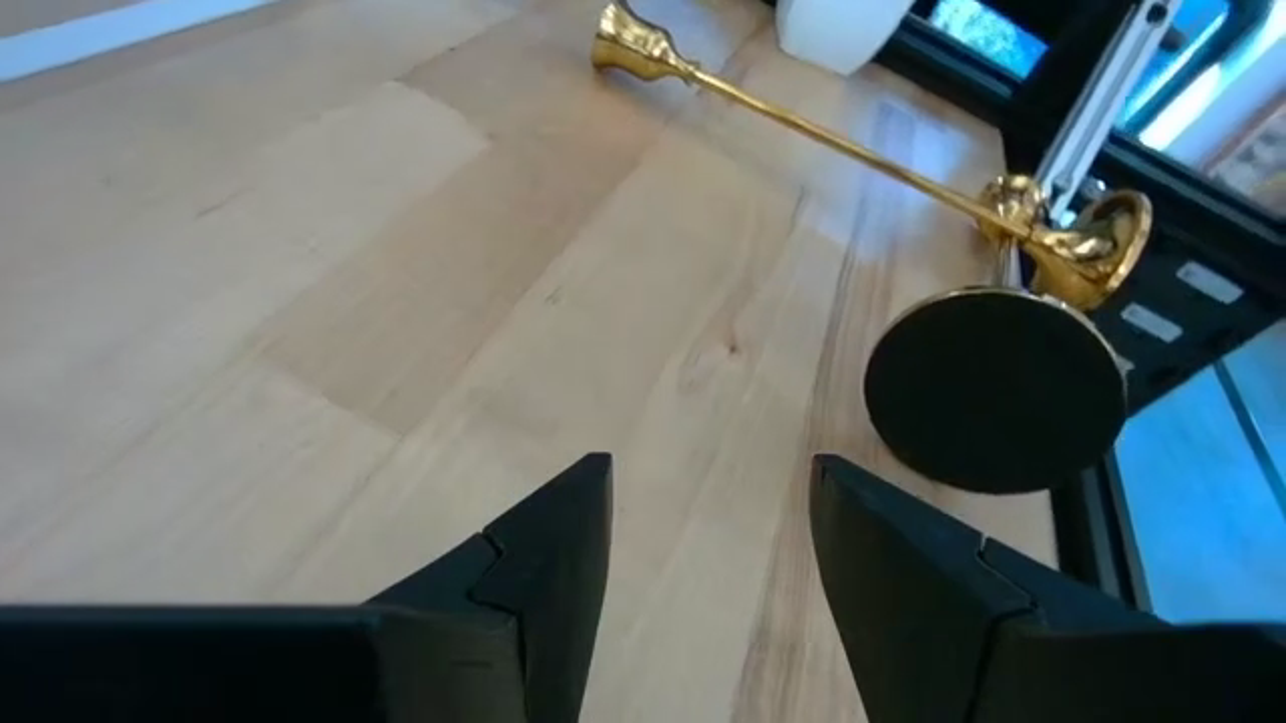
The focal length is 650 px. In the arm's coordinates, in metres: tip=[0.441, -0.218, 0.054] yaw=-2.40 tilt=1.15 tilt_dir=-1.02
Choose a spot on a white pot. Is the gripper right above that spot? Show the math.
White pot: pixel (832, 31)
Spot straight below the gripper: (602, 607)
Gap right in the picture ≈ 0.112 m
Gap up in the picture ≈ 0.360 m
Picture right, in the arm's axes = (cos(yaw), sin(yaw)) = (cos(-2.40), sin(-2.40)) = (-0.737, -0.675)
Picture up, in the arm's axes = (-sin(yaw), cos(yaw)) = (0.675, -0.737)
Move = gap right · picture right + gap up · picture up = 0.112 · (-0.737, -0.675) + 0.360 · (0.675, -0.737) = (0.160, -0.341) m
New position = tip + move = (0.441, -0.218) + (0.160, -0.341) = (0.601, -0.559) m
Distance to move = √(0.160² + (-0.341)²) = 0.377 m
Lined up (within 0.02 m)? 0.377 ≥ 0.02, so no
